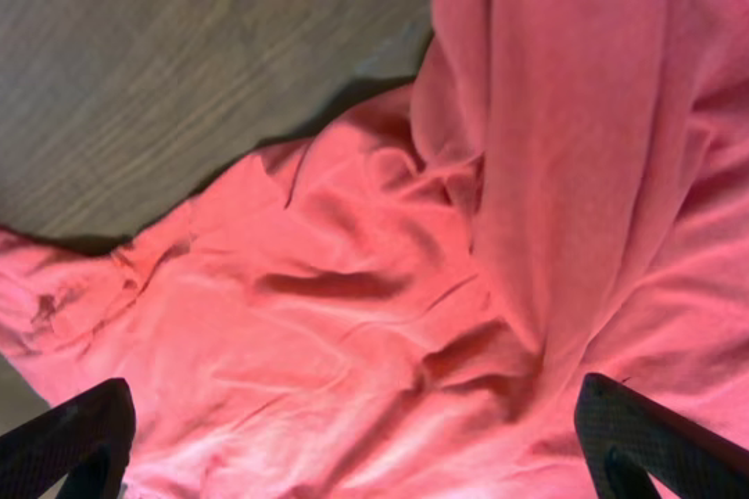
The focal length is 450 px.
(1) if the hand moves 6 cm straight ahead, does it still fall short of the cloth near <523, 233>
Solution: yes
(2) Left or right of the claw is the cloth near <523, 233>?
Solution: right
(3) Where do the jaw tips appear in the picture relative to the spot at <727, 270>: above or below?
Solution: below
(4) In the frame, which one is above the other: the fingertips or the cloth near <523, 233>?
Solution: the cloth near <523, 233>
